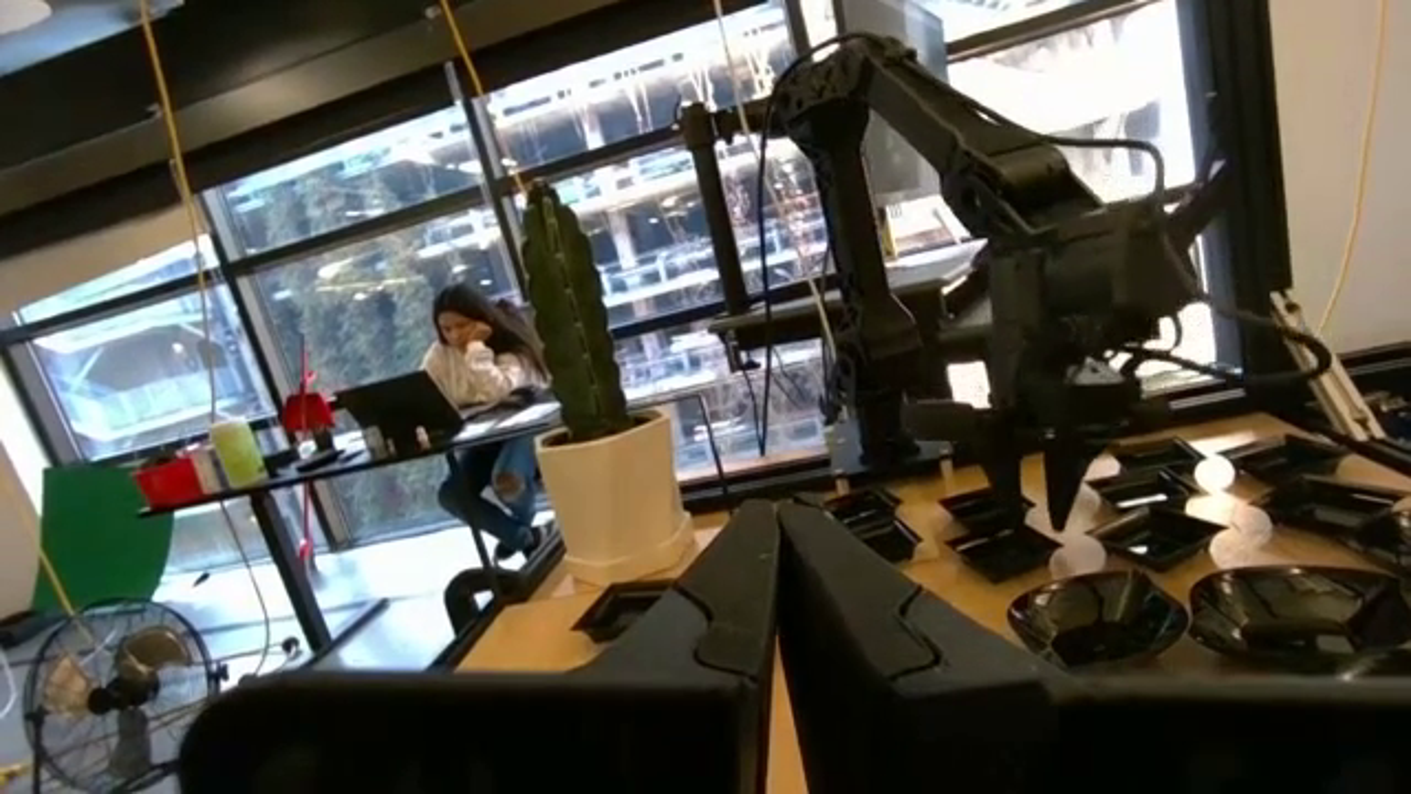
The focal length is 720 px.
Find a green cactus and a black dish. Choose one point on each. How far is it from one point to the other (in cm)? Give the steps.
Green cactus: at (565, 287), depth: about 63.4 cm
Black dish: at (1099, 618), depth: about 42.2 cm
Gap in the image plane: about 42.8 cm
Depth gap = 63.4 - 42.2 = 21.2 cm
Straight-line distance = sqrt(gap in the image plane^2 + depth gap^2) = sqrt(42.8^2 + 21.2^2) = 47.8 cm
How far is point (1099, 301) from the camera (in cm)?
45.6
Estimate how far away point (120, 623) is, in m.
2.069
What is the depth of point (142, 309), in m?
3.448
